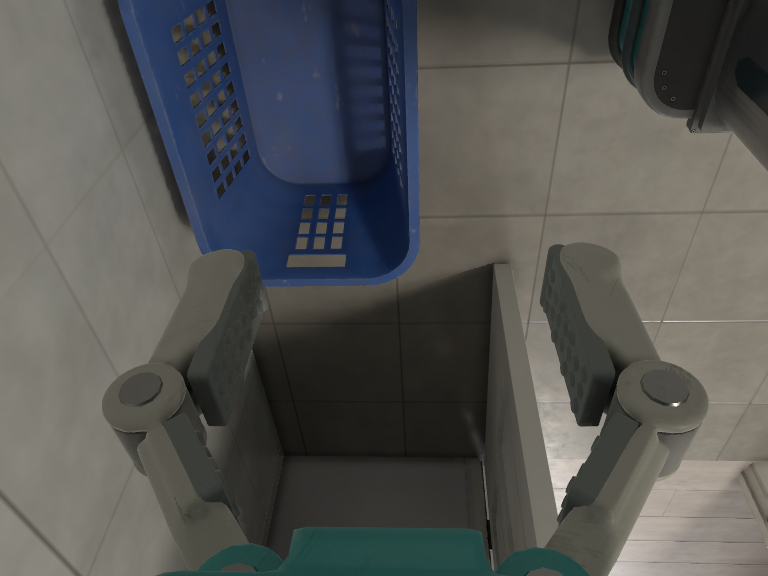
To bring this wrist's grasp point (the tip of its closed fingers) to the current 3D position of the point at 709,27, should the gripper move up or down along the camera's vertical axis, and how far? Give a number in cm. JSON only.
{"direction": "up", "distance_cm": 33.2}

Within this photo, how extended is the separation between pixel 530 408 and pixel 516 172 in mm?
481

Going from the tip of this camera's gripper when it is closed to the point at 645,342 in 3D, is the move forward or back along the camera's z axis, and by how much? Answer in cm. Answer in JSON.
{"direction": "back", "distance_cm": 2.5}

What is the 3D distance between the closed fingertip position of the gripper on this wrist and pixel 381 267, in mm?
931

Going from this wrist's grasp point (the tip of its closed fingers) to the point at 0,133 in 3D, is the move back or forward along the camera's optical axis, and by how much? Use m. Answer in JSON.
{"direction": "forward", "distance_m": 0.530}

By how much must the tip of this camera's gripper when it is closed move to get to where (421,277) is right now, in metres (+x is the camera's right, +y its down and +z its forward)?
(0.087, -0.025, 1.270)

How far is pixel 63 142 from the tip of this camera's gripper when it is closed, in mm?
797

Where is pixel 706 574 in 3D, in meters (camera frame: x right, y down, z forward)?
(1.334, 1.186, 2.386)

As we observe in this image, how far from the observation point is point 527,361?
1.11m

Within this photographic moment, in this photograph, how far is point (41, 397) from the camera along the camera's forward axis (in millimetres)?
716

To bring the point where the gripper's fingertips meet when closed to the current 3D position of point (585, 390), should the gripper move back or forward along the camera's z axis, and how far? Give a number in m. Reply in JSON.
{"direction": "back", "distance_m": 0.025}

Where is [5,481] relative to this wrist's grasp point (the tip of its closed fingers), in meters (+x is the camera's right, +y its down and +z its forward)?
(-0.432, 0.219, 0.533)

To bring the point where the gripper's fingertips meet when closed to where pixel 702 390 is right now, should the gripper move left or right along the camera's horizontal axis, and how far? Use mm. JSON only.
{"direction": "right", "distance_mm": 44}

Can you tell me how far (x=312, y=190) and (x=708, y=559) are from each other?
87.24 inches

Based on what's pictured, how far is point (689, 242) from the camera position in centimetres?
128.6

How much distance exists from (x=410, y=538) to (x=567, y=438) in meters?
1.88

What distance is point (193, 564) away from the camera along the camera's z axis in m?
0.08

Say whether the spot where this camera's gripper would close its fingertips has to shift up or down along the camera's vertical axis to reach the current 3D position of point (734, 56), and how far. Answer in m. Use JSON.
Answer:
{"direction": "up", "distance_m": 0.290}

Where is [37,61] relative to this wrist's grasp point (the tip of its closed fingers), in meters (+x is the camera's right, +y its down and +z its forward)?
(-0.432, -0.280, 0.594)

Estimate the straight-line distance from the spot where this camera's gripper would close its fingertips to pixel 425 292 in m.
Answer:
1.30
